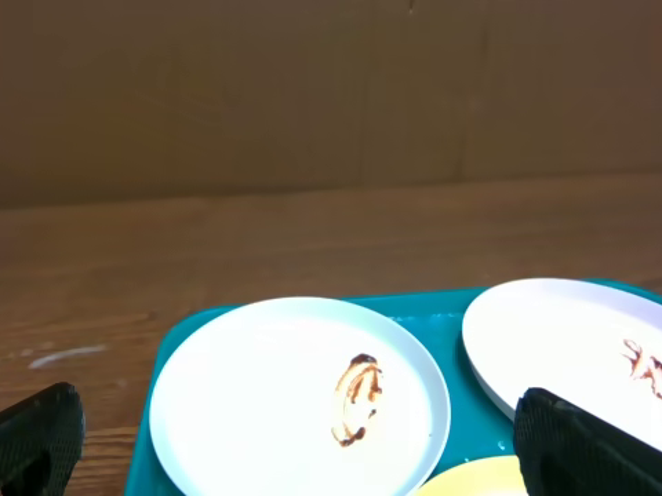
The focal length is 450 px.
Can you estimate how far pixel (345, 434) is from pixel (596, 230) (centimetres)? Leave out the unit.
42.0
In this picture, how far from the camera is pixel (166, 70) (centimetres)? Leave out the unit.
52.4
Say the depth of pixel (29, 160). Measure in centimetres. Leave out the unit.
56.0
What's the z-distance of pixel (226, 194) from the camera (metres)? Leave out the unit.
0.613
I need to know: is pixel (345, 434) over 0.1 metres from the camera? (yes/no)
yes
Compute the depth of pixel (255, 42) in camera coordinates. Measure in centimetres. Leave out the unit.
52.0
